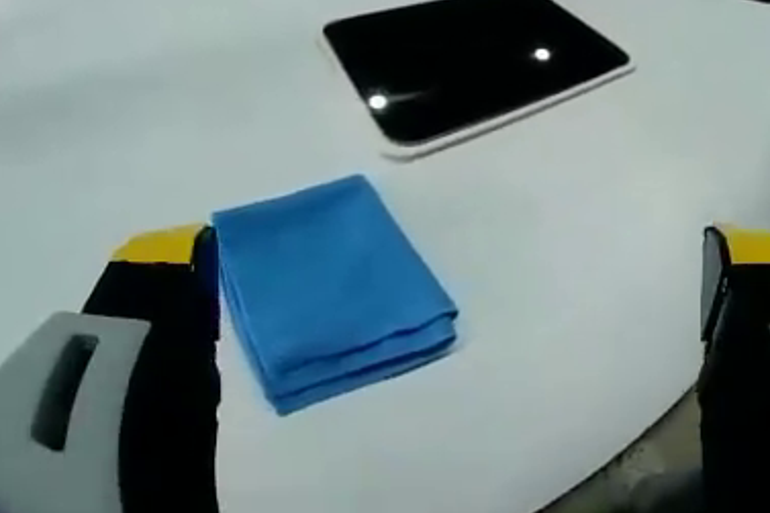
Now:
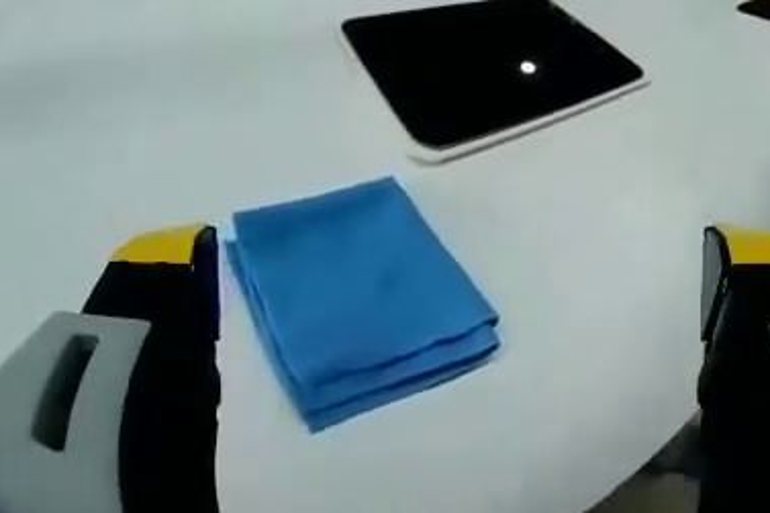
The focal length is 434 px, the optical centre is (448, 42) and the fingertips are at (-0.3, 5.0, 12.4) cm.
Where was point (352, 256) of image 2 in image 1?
[322, 251]
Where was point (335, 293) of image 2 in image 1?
[303, 285]
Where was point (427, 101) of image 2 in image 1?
[403, 98]
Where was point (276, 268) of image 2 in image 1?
[252, 264]
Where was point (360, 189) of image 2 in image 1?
[329, 187]
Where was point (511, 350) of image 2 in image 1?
[472, 343]
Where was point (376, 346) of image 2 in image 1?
[340, 335]
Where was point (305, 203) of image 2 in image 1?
[277, 201]
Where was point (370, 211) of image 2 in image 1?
[339, 208]
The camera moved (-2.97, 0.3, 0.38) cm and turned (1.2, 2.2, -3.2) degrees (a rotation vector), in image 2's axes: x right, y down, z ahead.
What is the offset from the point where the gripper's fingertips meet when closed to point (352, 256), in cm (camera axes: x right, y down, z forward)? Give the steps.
Match in image 1: (322, 251)
Lens distortion: too large to triangulate
Estimated depth ≈ 17.3 cm
Right of the camera ≈ -4.3 cm
Down from the camera ≈ 9.5 cm
Offset = (right, down, depth) - fingertips = (-4.3, 9.5, 17.3) - (-0.3, 5.0, 12.4) = (-4.0, 4.5, 4.9) cm
Between the fingers? no
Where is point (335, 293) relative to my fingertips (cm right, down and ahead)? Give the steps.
Match in image 1: (303, 285)
Lens distortion: too large to triangulate
Estimated depth ≈ 15.6 cm
Right of the camera ≈ -4.7 cm
Down from the camera ≈ 10.6 cm
Offset = (right, down, depth) - fingertips = (-4.7, 10.6, 15.6) - (-0.3, 5.0, 12.4) = (-4.4, 5.6, 3.2) cm
Between the fingers? no
